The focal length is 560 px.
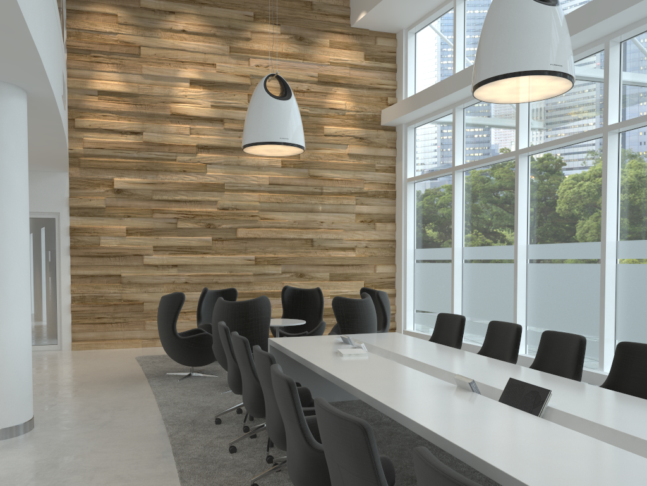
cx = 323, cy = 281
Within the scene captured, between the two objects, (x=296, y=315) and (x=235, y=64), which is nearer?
(x=296, y=315)

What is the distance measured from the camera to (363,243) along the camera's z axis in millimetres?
11265

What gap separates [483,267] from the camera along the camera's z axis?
9345mm

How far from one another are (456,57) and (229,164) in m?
4.46

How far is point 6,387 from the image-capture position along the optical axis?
4.90 m

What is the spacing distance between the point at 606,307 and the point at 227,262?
6427mm

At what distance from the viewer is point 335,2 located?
10.9 meters

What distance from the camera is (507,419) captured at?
9.43 feet

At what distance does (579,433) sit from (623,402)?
2.55 ft

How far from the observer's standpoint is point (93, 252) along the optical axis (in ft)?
32.2

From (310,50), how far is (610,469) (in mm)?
10151

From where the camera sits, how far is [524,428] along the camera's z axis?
2.73 metres

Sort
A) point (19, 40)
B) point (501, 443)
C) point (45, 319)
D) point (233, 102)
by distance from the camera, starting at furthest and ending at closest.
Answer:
point (233, 102)
point (45, 319)
point (19, 40)
point (501, 443)

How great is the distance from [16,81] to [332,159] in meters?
6.85

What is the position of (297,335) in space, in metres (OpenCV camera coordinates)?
(-0.40, 0.82, 8.62)

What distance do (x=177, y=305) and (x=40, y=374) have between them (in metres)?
2.31

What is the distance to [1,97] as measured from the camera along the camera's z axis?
4.81 metres

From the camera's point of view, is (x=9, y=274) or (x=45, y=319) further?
(x=45, y=319)

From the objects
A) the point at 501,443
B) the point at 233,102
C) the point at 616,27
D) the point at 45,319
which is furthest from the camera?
the point at 233,102

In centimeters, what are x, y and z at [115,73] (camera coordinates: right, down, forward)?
(-366, -366, 984)

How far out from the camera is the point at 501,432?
2663 millimetres

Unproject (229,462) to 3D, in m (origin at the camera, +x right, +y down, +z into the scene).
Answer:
(-0.72, 1.38, 4.29)

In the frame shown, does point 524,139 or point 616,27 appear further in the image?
point 524,139
